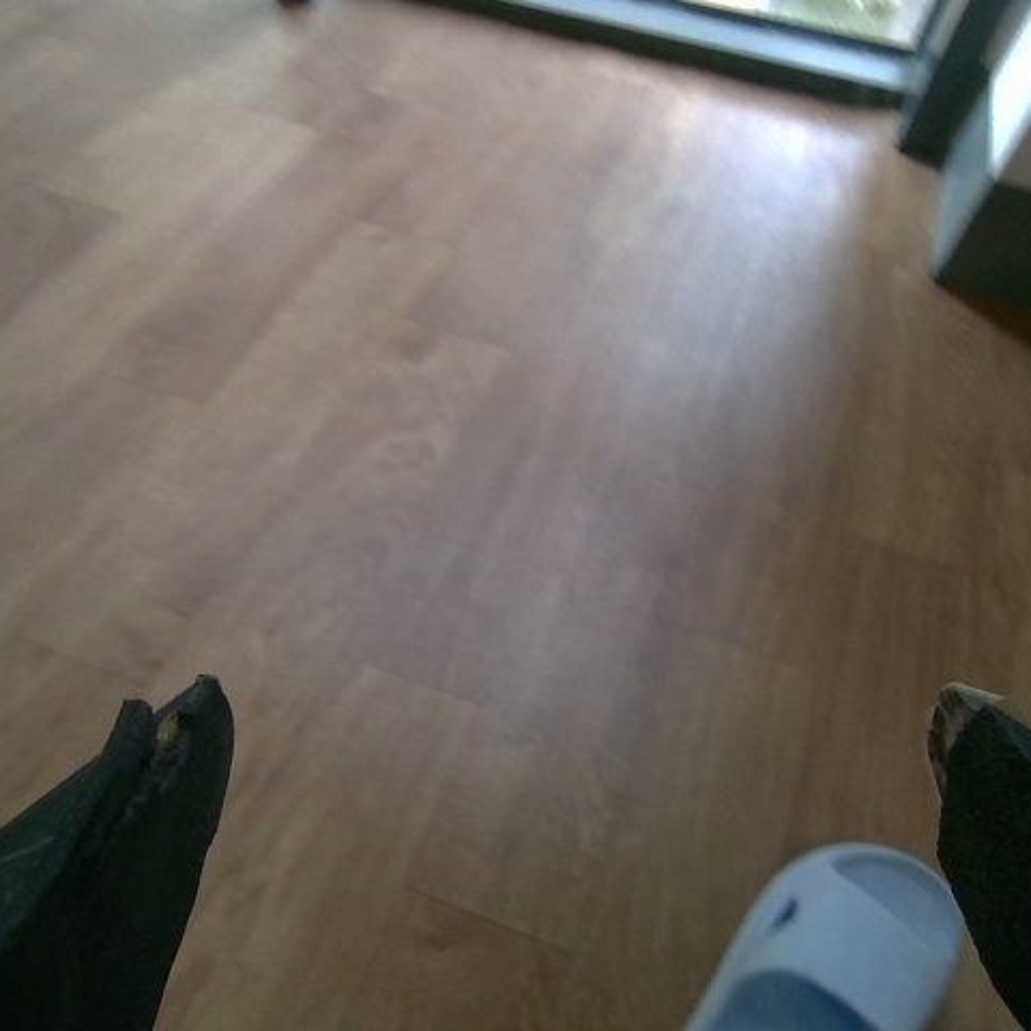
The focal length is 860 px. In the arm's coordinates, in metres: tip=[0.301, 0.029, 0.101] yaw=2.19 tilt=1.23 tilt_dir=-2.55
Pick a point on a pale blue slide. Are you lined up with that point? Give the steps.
Pale blue slide: pixel (793, 976)
Spot straight below the gripper: below the image
Offset right in the image ≈ 0.180 m
Offset up in the image ≈ 0.056 m
Image right, in the arm's axes = (cos(yaw), sin(yaw)) = (cos(2.19), sin(2.19)) = (-0.580, 0.814)
Image up, in the arm's axes = (-sin(yaw), cos(yaw)) = (-0.814, -0.580)
Move = offset right · image right + offset up · image up = 0.180 · (-0.580, 0.814) + 0.056 · (-0.814, -0.580) = (-0.150, 0.114) m
Target = tip + move = (0.301, 0.029) + (-0.150, 0.114) = (0.151, 0.143) m
Length of the move = √((-0.150)² + 0.114²) = 0.188 m
Lined up (within 0.02 m)? 0.188 ≥ 0.02, so no
